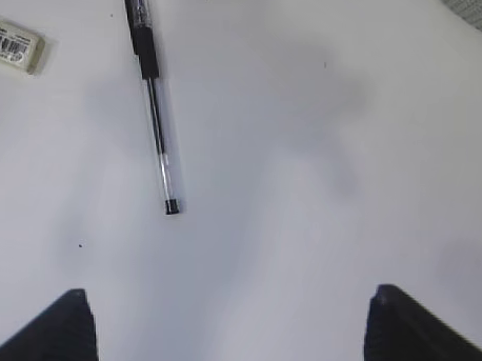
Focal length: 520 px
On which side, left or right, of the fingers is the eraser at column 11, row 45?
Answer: Left
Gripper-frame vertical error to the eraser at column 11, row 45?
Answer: Up 26 mm
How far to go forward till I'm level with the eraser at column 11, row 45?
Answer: 220 mm
